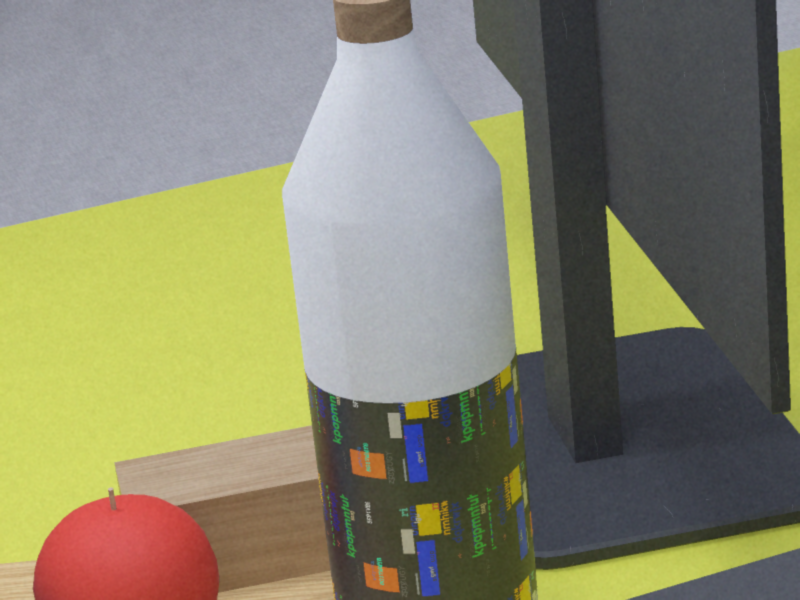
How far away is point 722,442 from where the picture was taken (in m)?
1.19

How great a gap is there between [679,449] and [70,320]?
42.9 cm

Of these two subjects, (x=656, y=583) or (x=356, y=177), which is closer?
(x=356, y=177)

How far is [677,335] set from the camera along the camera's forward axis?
1.31 m

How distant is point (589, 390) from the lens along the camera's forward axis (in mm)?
1173

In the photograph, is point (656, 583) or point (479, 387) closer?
point (479, 387)

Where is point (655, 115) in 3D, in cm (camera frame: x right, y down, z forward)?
(11.1, -8.0, 102.4)

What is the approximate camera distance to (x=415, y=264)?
91.4 cm

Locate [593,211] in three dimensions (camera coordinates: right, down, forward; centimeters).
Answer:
(9.3, -4.3, 113.6)

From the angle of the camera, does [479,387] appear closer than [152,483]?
Yes

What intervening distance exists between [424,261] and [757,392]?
14.6 cm

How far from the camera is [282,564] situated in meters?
1.12

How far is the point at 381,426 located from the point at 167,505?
0.15 metres

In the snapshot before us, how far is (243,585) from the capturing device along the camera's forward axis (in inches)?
44.20

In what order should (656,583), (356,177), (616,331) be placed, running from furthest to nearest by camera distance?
1. (616,331)
2. (656,583)
3. (356,177)

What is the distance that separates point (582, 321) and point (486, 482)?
213mm

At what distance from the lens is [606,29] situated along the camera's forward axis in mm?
1083

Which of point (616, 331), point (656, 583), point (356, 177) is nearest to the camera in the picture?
point (356, 177)

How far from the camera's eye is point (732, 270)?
947 mm

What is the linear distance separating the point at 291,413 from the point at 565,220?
0.23 metres

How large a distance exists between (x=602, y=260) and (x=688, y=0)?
8.96 inches

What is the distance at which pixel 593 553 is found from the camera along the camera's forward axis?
111.3 centimetres

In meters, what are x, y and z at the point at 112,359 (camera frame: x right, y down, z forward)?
(-0.168, 0.035, 1.383)
